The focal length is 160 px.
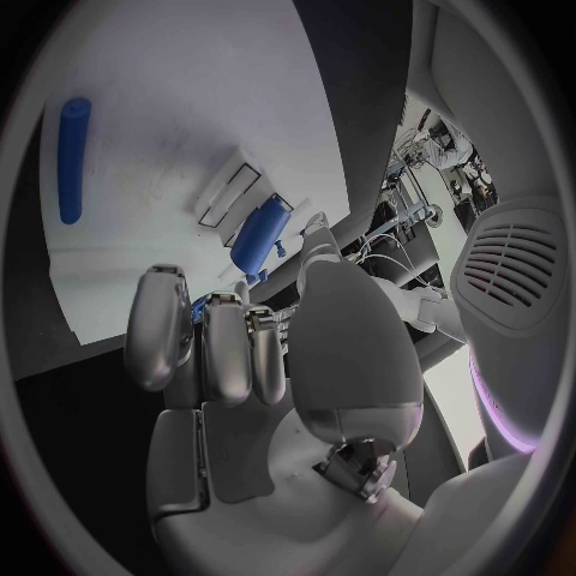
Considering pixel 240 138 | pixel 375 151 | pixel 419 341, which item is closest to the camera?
pixel 240 138

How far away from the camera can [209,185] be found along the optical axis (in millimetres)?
105

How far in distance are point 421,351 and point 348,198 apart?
2887 mm

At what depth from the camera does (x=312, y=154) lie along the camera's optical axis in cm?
12.8

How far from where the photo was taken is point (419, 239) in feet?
3.73

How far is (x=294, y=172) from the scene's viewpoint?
0.14m

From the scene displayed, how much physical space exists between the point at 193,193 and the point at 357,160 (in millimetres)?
185

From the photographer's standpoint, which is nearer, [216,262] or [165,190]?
[165,190]

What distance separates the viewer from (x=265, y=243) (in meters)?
0.13

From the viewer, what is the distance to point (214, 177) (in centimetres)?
10.1

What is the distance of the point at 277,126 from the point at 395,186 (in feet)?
5.45

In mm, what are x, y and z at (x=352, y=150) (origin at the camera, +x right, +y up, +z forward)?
(76, 122, 146)

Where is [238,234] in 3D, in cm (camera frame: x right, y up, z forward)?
(-4.3, 4.0, 14.5)

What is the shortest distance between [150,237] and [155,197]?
36 millimetres

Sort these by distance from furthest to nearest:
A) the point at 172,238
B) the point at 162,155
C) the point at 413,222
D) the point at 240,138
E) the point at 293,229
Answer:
the point at 413,222 > the point at 293,229 > the point at 172,238 > the point at 240,138 > the point at 162,155

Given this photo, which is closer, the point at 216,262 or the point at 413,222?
the point at 216,262

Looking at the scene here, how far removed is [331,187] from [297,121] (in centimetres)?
11.8

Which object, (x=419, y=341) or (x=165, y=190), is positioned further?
(x=419, y=341)

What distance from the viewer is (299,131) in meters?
0.10

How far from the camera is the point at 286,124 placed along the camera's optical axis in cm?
9.1

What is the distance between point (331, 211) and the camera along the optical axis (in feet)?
0.86

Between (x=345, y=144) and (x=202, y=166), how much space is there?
5.35 inches

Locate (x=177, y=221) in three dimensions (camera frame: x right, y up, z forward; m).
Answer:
(-0.090, 0.044, 0.113)
